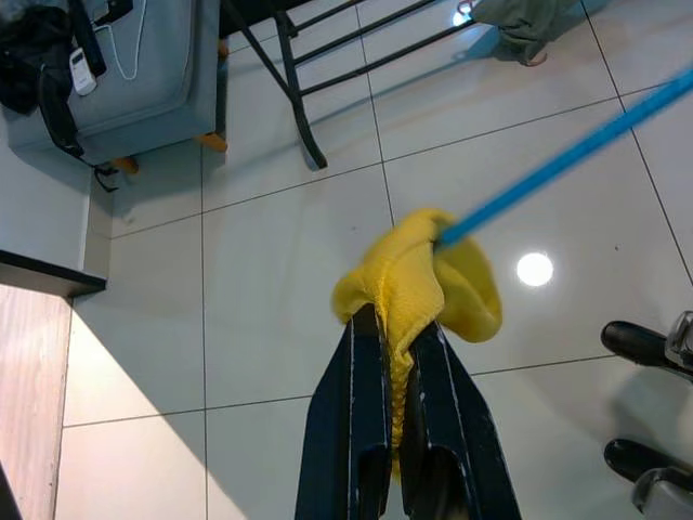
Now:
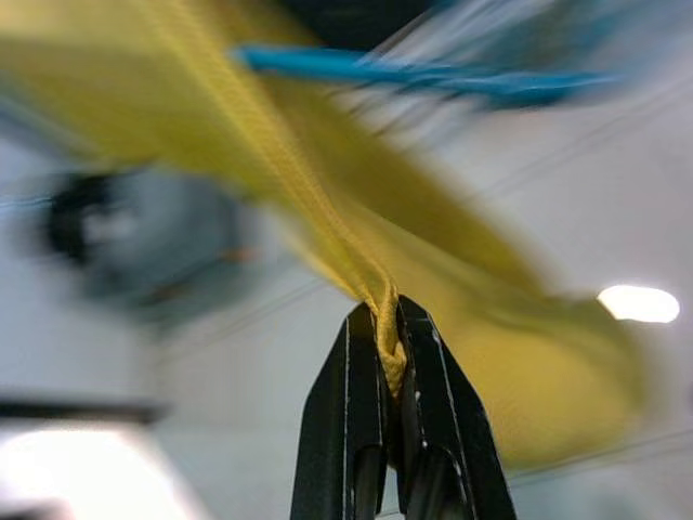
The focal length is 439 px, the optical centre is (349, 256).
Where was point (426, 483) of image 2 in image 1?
on the gripper
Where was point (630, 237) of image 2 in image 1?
[593, 190]
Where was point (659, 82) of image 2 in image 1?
[654, 58]
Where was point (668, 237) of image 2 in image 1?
[622, 196]
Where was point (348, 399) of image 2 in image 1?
on the gripper
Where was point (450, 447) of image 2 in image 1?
on the gripper
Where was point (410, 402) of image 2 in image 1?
on the gripper
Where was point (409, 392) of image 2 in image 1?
on the gripper
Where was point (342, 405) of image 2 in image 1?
on the gripper
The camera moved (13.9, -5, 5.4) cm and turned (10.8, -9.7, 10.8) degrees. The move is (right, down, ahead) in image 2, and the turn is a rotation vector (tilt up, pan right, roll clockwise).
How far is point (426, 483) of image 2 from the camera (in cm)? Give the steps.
Same point in image 1: it moves with the camera, so can't triangulate
Depth ≈ 6.7 cm
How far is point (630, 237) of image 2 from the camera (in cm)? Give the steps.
Same point in image 1: (593, 190)
Lens distortion: small
Without the rotation = (593, 190) rotated by (-10.8, 9.7, -10.8) degrees = (683, 214)
Shift in x = 683 − 630 = 53 px
Pixels from centre = 683 − 349 = 334 px
Depth = (focal length × move right − pixels from centre × move ahead) ÷ shift = (439 × 13.9 − 334 × 5.4) ÷ 53 = (6102.1 − 1803.6) ÷ 53 = 4298.5 ÷ 53 = 81.1 cm
